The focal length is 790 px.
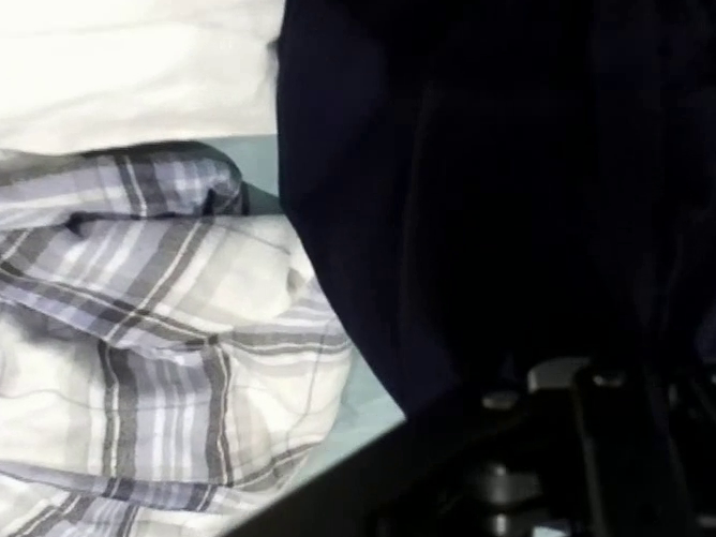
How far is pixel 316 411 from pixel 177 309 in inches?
4.49

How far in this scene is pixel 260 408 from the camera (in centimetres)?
40.6

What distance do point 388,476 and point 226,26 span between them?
0.183 metres

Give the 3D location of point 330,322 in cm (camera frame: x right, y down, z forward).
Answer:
(-1.1, 2.5, 36.6)

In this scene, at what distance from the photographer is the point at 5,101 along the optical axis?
0.855ft

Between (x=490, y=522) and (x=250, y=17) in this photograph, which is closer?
(x=490, y=522)

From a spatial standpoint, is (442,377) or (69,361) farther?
(69,361)

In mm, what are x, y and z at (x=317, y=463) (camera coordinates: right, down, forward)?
(-24, 124, 510)

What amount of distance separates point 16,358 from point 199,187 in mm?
111

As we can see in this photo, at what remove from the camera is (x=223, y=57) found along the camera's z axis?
25.9 centimetres

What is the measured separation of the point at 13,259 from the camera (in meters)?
0.320

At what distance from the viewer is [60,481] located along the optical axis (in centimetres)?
38.7

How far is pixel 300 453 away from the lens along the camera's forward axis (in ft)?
1.504

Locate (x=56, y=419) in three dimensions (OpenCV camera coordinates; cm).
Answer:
(-12.9, 6.6, 37.0)

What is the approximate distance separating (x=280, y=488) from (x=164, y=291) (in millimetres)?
166

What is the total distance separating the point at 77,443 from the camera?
0.377 meters

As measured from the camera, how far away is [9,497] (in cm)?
40.0

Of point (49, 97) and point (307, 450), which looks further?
point (307, 450)

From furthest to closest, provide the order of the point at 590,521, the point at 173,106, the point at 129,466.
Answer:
the point at 129,466 > the point at 173,106 > the point at 590,521

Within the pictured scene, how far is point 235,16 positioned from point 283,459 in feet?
0.880

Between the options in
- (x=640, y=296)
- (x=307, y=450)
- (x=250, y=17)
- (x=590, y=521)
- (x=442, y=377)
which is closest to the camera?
(x=590, y=521)

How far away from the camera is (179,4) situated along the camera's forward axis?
239mm
